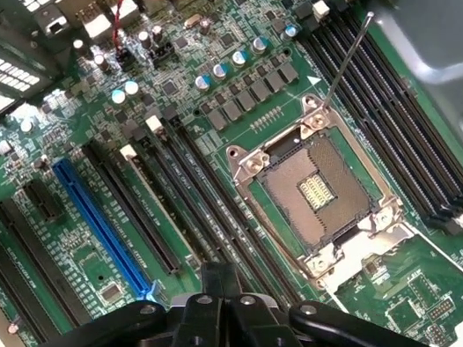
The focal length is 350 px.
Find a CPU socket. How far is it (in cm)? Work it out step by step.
Position in the image: (316, 193)
Edge pixels: (264, 230), (370, 159)
Span in the image = √((370 − 264)² + (230 − 159)²) = 128 px
True span ≈ 7.8 cm
Depth = focal length × true span / span in the image = 350 × 7.8 / 128 = 21.3 cm
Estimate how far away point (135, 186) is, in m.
0.206
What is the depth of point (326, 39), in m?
0.207
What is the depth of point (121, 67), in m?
0.206
